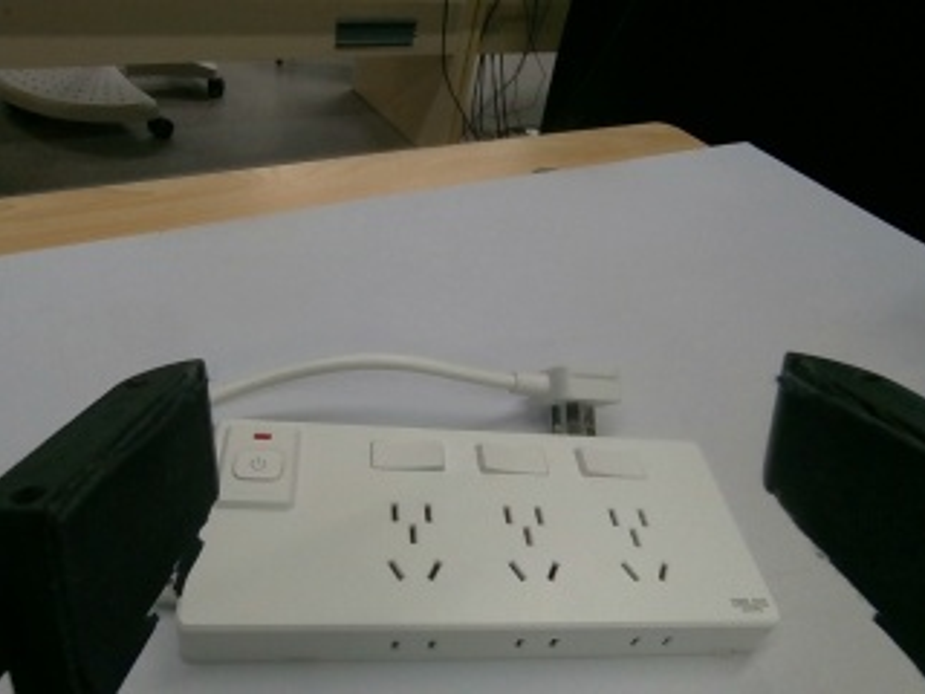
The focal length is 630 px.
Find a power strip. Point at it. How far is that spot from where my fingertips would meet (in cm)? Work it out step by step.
Where the fingertips would meet: pixel (478, 389), depth ~ 11.4 cm
Power strip: pixel (409, 542), depth ~ 22.8 cm
Forward = object depth - fingertip depth = 22.8 - 11.4 = 11.4 cm
Right of the fingertips ~ -1.6 cm
Down from the fingertips ~ 6.3 cm
Distance = sqrt(forward**2 + right**2 + down**2) = sqrt(11.4**2 + (-1.6)**2 + 6.3**2) = 13.1 cm
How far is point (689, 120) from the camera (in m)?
1.274
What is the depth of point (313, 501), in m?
0.233
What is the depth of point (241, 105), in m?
2.051
